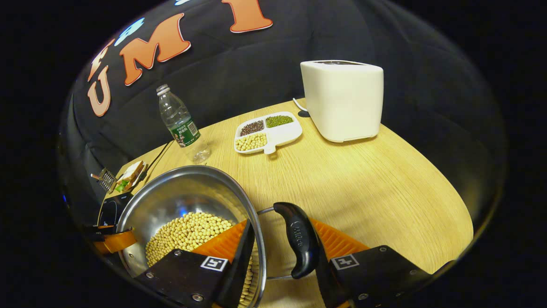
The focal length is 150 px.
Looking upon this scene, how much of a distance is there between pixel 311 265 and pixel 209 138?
0.427 metres

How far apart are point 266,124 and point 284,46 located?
0.364 metres

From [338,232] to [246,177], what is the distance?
0.181m

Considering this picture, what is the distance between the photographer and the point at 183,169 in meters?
0.183

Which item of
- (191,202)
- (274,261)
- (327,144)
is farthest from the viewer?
(327,144)

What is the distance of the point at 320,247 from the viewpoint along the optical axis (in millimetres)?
80

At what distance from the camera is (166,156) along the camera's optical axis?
415 mm

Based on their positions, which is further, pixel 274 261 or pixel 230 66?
pixel 230 66

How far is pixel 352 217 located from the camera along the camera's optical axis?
0.478ft

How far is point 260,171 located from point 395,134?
0.281 m

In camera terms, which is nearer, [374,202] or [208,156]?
[374,202]

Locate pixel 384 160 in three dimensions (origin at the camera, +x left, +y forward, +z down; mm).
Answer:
(-178, 195, 10)

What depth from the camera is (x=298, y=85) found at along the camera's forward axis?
20.42 inches

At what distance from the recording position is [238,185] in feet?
0.455

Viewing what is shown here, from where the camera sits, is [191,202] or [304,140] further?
[304,140]

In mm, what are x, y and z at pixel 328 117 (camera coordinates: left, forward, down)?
(-87, 223, -66)

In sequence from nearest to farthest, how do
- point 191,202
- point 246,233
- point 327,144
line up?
point 246,233, point 191,202, point 327,144

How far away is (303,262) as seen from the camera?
0.071m

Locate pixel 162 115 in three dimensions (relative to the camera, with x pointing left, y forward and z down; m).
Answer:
(0.231, 0.242, -0.091)

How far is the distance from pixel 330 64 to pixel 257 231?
239mm

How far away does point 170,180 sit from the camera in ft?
0.608

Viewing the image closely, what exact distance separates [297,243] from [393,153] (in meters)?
0.231

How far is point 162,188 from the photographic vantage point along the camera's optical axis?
0.185 meters
